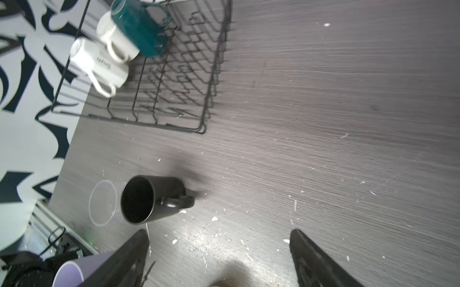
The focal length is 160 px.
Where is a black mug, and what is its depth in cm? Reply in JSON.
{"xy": [149, 199], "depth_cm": 34.8}
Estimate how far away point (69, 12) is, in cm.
53.2
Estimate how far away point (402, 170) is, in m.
0.235
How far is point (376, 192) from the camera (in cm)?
24.1
